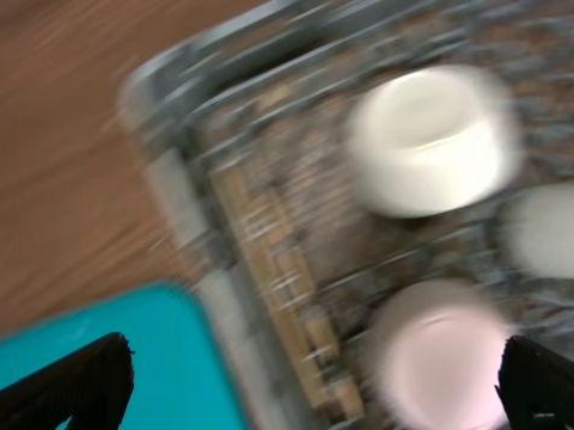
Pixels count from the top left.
Prompt: Which way, left or right, should the grey dish rack at (239, 99) be dragged across the image to reach the white cup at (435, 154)?
Response: right

Prompt: does moving the grey dish rack at (239, 99) to the white cup mean bringing it closer to the camera or farther from the camera?
Response: closer

Prompt: In the camera frame, which vertical direction should the end effector take to avoid the grey dish rack at (239, 99): down or up?
Response: down

